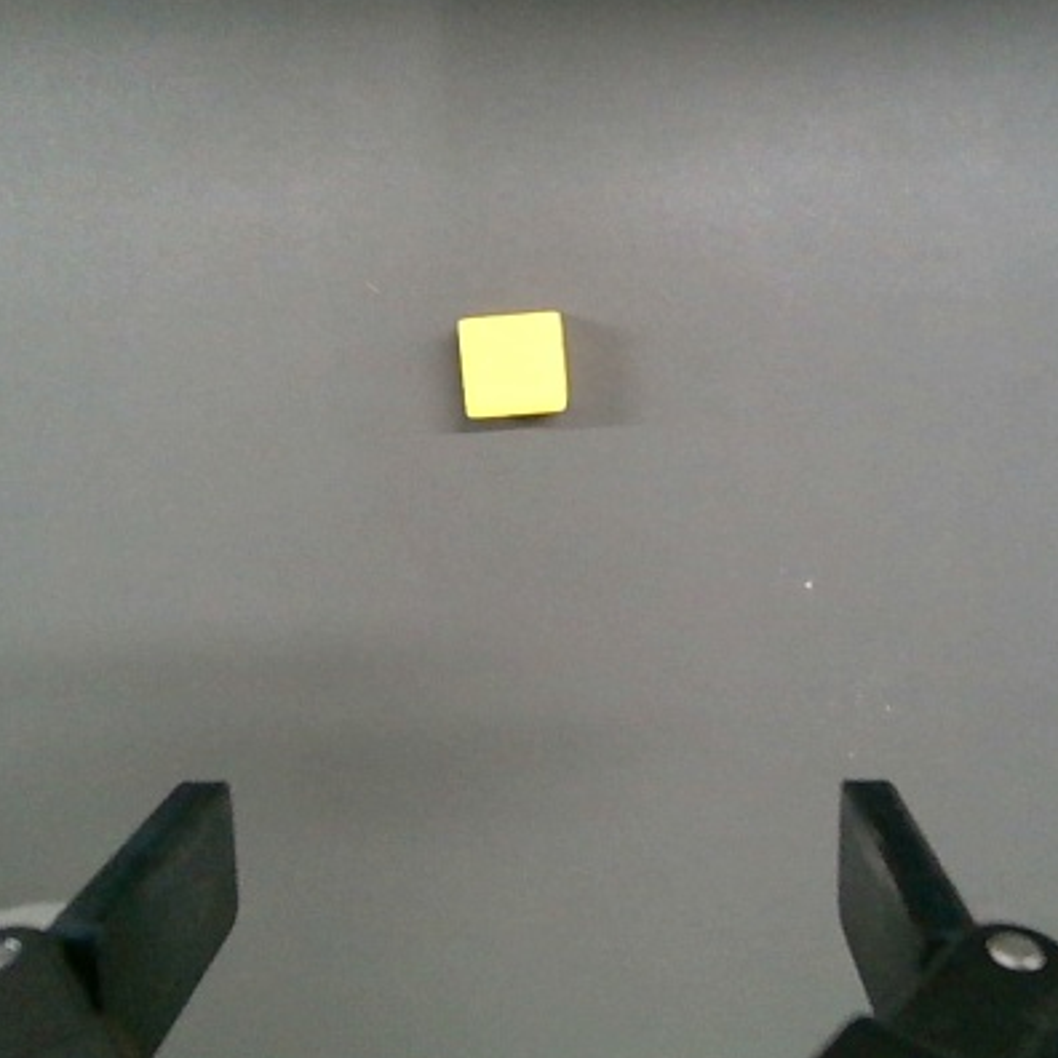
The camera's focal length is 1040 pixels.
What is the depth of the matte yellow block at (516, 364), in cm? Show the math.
True size ≈ 5.0 cm
Endpoints: (463, 369), (564, 361)
Size in the image = √((564 - 463)² + (369 - 361)²) = 101 px
Distance from the camera = focal length · true size / size in the image = 1040 · 5.0 / 101 = 51.5 cm
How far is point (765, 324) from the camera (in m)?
0.560
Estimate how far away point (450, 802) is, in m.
0.593
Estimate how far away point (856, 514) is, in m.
0.572
